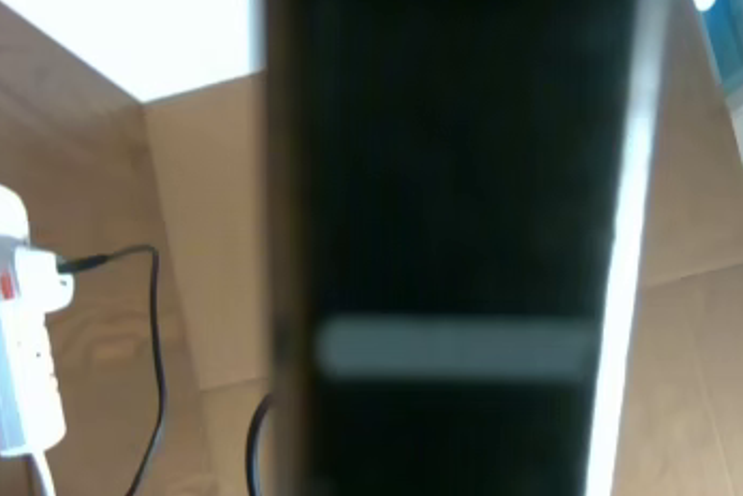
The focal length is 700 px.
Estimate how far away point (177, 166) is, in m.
0.990
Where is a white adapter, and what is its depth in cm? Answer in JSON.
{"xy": [16, 284], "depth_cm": 50.4}
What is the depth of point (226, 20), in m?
0.833
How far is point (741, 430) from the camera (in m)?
0.899
